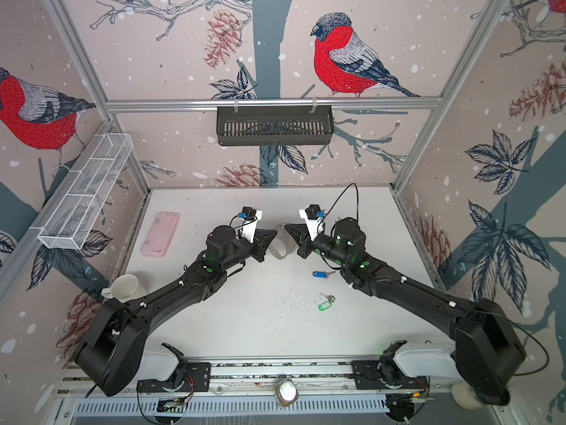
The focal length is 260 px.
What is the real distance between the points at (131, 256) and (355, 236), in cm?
84.2
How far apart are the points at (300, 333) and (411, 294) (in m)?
0.422
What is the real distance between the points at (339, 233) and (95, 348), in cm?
52.3
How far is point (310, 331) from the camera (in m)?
0.834
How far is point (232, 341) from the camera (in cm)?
81.7
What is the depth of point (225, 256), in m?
0.651
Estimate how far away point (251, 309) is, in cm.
88.0
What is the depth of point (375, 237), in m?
1.066
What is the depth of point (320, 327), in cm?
84.2
